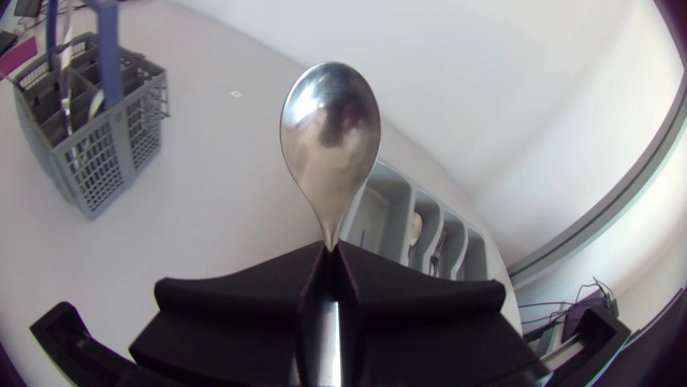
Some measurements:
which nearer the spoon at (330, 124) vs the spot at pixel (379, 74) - The spoon at (330, 124).
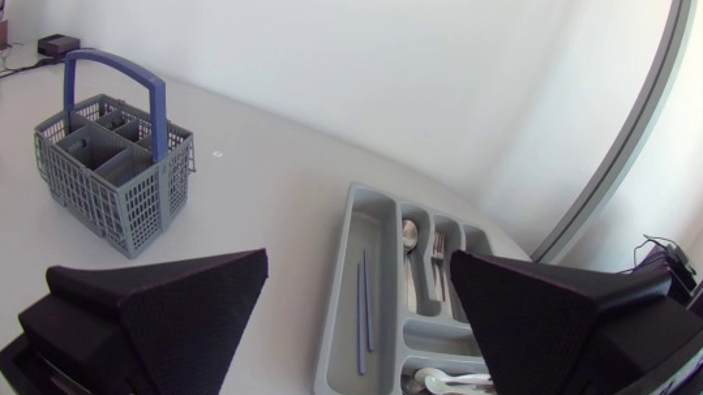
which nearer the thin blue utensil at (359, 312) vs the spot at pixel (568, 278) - The spot at pixel (568, 278).
